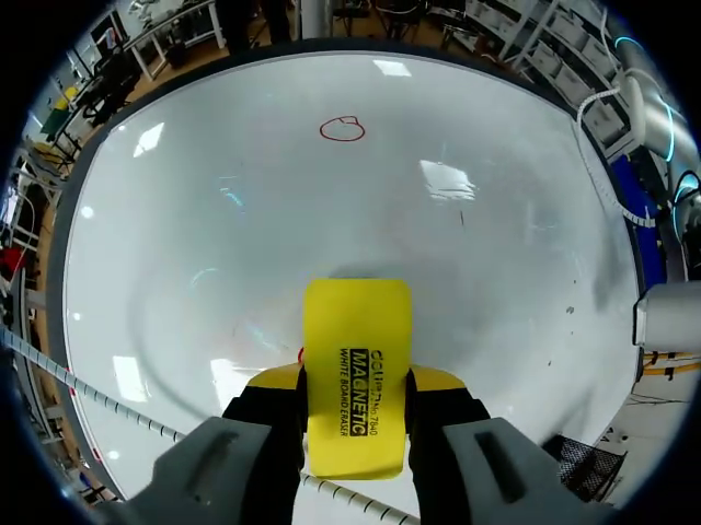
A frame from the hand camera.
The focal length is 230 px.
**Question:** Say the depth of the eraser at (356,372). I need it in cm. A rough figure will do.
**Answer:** 9 centimetres.

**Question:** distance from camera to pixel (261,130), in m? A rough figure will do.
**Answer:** 0.15 metres.

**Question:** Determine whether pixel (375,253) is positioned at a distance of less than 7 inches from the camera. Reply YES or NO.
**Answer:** YES.

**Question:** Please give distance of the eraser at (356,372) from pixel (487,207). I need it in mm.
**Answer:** 148 millimetres.

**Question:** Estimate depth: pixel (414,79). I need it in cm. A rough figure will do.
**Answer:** 18 centimetres.

